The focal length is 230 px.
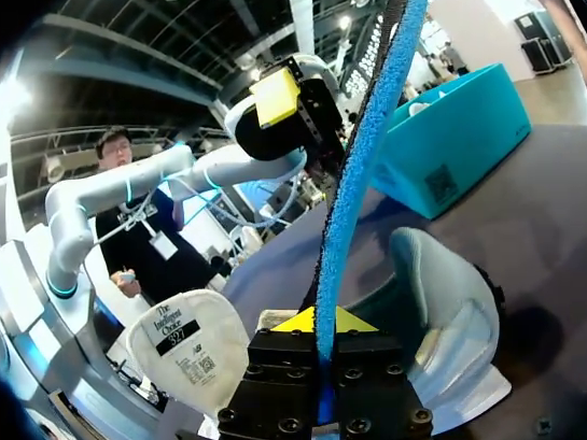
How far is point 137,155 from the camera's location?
500.6 cm

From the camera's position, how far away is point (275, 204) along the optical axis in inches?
109.72

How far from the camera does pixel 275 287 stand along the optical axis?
1.609 ft

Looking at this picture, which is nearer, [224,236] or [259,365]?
[259,365]

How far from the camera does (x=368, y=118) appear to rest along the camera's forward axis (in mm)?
55

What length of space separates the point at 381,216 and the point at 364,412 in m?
0.40

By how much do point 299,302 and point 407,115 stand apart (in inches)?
23.03

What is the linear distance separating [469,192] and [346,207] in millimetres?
310

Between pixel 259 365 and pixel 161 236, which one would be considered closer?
pixel 259 365

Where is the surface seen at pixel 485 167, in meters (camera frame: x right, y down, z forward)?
(0.285, -0.084, 0.245)

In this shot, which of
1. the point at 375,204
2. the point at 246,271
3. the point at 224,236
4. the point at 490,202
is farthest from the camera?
the point at 224,236

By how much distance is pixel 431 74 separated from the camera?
180.38 inches

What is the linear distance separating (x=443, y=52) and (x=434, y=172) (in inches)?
272.55

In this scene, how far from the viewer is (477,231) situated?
0.635 feet

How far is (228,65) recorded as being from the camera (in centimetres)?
522.8

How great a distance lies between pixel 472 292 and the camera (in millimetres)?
71

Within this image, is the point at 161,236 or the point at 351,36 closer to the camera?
the point at 161,236

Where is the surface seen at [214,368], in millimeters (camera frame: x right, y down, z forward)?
(-53, 91, 114)

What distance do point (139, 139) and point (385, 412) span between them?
7.02 m

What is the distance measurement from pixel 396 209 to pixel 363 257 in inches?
4.92

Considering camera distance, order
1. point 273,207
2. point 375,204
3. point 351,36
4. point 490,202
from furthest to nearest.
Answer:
point 351,36
point 273,207
point 375,204
point 490,202

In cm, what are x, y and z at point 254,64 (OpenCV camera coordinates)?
(-129.3, -449.9, 540.2)

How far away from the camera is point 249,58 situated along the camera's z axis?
514.0 centimetres
